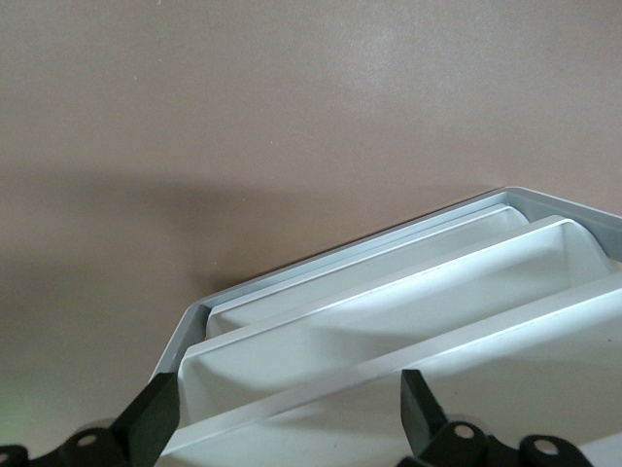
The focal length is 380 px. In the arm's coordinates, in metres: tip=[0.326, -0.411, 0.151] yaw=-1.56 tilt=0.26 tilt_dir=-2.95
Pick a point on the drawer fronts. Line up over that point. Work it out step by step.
Drawer fronts: at (390, 331)
Where the gripper would land: (291, 249)
Error right in the image ≈ 0.062 m
Error up in the image ≈ -0.024 m
Image right, in the arm's axes = (cos(yaw), sin(yaw)) = (cos(-1.56), sin(-1.56)) = (0.011, -1.000)
Image up, in the arm's axes = (-sin(yaw), cos(yaw)) = (1.000, 0.011)
Move = error right * image right + error up * image up = 0.062 * (0.011, -1.000) + (-0.024) * (1.000, 0.011) = (-0.023, -0.062) m
Target = tip + move = (0.326, -0.411) + (-0.023, -0.062) = (0.303, -0.473) m
Distance to move = sqrt((-0.023)^2 + (-0.062)^2) = 0.066 m
Lined up before moving (within 0.02 m)? 0.066 >= 0.02, so no
